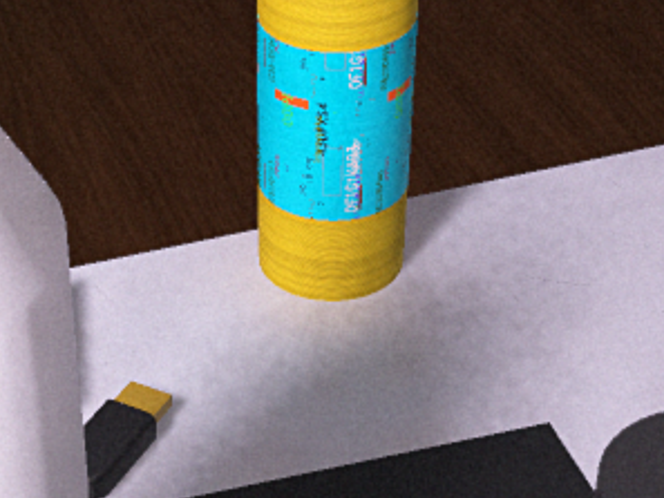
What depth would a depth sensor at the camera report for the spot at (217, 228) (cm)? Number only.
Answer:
238.3
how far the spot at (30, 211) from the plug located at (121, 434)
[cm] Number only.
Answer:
29.7
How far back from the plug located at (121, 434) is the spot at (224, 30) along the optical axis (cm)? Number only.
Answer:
213.5
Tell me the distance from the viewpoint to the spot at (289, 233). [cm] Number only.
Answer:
73.9
